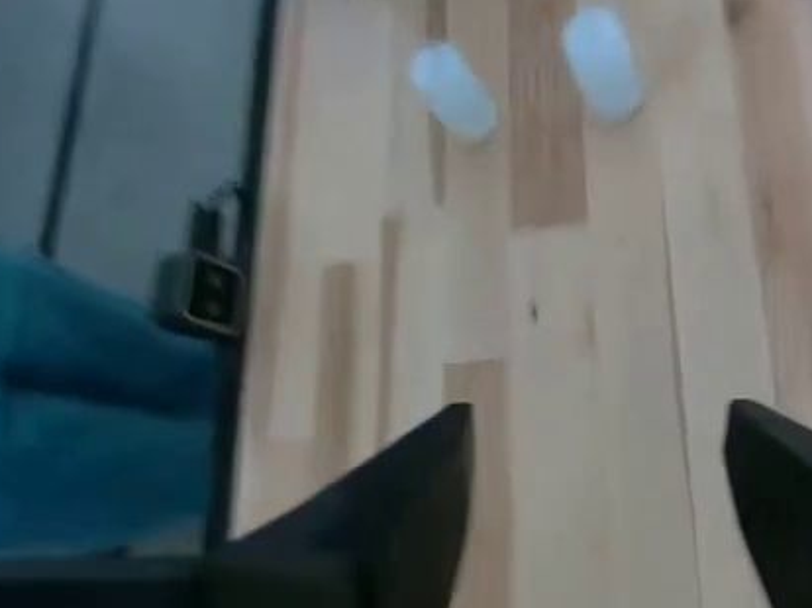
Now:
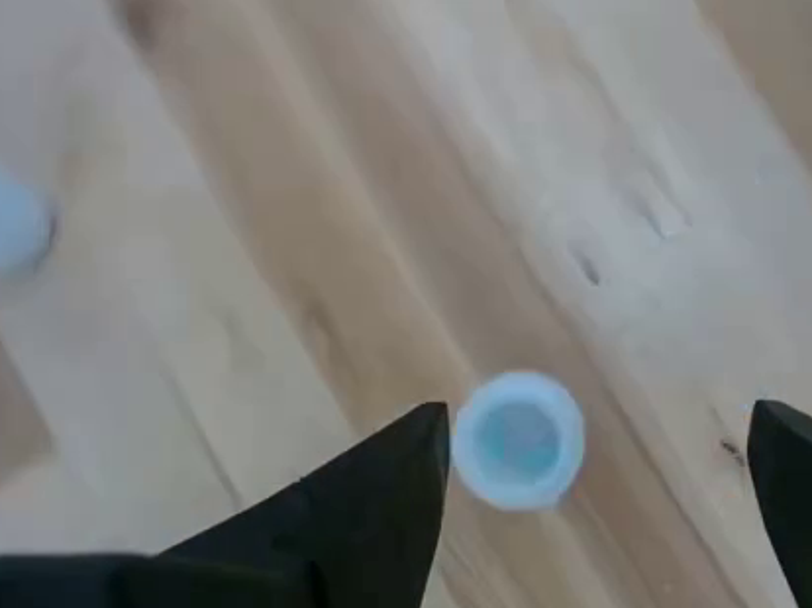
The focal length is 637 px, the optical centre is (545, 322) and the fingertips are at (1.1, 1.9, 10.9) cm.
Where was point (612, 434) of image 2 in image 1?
out of view
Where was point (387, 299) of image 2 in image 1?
out of view
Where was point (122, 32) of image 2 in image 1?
[723, 16]
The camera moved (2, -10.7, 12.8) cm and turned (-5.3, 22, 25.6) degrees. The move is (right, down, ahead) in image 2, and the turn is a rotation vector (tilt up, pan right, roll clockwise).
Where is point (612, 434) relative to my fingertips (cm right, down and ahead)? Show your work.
In image 1: out of view, so can't triangulate
Depth ≈ 20.9 cm
Right of the camera = (x - centre x) · depth / focal length = (612 - 545) · 20.9 / 637 = 2.2 cm
Down from the camera = (y - centre y) · depth / focal length = (434 - 322) · 20.9 / 637 = 3.7 cm
From the fingertips = (right, down, depth) - fingertips = (2.2, 3.7, 20.9) - (1.1, 1.9, 10.9) = (1.1, 1.8, 10.0) cm
Is that point where the fingertips would close? no
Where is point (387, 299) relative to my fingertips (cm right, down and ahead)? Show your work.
In image 1: out of view, so can't triangulate
Depth ≈ 21.3 cm
Right of the camera = (x - centre x) · depth / focal length = (387 - 545) · 21.3 / 637 = -5.3 cm
Down from the camera = (y - centre y) · depth / focal length = (299 - 322) · 21.3 / 637 = -0.8 cm
From the fingertips = (right, down, depth) - fingertips = (-5.3, -0.8, 21.3) - (1.1, 1.9, 10.9) = (-6.4, -2.7, 10.4) cm
Is that point where the fingertips would close? no
